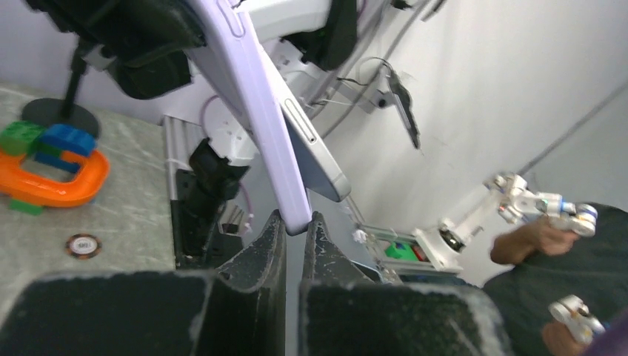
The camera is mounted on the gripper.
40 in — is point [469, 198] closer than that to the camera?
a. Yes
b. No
b. No
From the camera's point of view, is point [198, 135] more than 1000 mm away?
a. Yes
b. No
b. No
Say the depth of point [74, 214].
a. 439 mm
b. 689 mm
a. 439 mm
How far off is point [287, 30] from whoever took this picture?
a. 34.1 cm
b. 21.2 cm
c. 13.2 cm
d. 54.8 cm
a. 34.1 cm
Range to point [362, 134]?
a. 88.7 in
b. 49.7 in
b. 49.7 in
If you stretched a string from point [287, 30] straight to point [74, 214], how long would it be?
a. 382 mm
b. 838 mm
a. 382 mm
